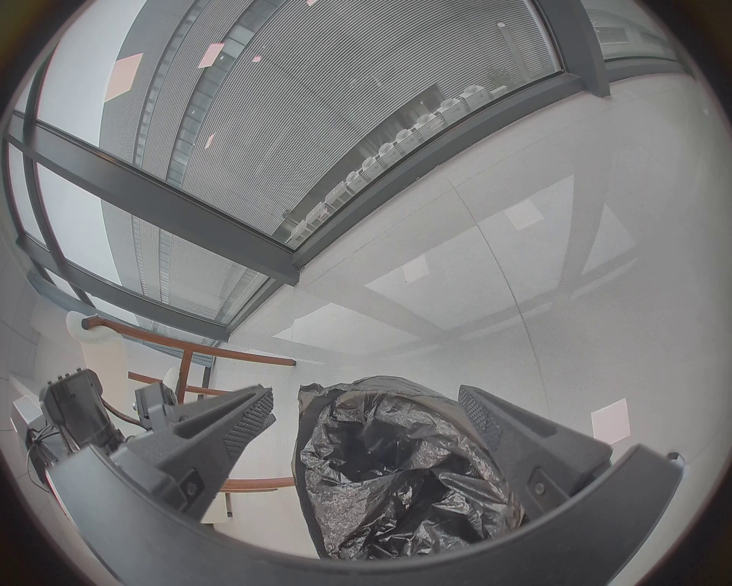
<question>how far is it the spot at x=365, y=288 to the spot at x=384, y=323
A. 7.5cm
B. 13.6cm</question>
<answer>B</answer>
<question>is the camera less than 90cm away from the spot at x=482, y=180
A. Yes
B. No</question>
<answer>A</answer>
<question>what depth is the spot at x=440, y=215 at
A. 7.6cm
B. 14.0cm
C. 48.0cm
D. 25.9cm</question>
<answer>C</answer>
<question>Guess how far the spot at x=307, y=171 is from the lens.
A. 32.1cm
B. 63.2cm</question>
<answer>B</answer>
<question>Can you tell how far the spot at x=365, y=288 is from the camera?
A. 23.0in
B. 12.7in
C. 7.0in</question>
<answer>A</answer>
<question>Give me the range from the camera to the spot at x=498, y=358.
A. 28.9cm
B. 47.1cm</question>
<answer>A</answer>
